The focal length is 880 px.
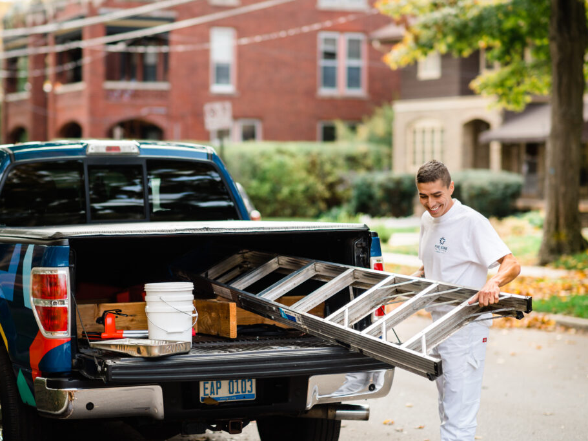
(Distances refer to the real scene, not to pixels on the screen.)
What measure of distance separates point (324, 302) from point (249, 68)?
102 ft

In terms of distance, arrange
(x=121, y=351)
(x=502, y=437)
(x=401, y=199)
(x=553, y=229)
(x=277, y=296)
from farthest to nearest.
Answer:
1. (x=401, y=199)
2. (x=553, y=229)
3. (x=502, y=437)
4. (x=277, y=296)
5. (x=121, y=351)

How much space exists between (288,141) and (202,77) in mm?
4500

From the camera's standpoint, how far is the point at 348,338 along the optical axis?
14.9 feet

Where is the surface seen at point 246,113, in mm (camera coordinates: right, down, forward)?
(-1970, -4391, 36200)

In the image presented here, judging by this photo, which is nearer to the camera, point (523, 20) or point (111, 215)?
point (111, 215)

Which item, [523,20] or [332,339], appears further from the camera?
[523,20]

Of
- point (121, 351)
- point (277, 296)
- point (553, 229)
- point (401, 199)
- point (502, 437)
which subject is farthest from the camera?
point (401, 199)

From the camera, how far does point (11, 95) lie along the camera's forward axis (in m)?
43.5

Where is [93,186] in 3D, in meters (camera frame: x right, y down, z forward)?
(-1.56, -0.26, 6.84)

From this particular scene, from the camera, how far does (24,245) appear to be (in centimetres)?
475

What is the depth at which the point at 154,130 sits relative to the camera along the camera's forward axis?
1481 inches

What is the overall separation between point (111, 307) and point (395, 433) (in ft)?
8.22

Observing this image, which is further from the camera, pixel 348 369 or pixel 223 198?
pixel 223 198

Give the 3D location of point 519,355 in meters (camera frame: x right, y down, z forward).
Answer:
(2.51, 1.51, 9.83)

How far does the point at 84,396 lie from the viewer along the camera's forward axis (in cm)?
436

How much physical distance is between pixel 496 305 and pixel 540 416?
9.96 ft

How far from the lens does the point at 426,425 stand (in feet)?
22.2

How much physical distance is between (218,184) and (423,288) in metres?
2.75

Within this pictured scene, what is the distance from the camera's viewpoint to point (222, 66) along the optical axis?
3585 cm

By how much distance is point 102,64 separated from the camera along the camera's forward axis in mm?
34983

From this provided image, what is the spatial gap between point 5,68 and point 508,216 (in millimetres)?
28440

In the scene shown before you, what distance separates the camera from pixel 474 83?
69.5 feet
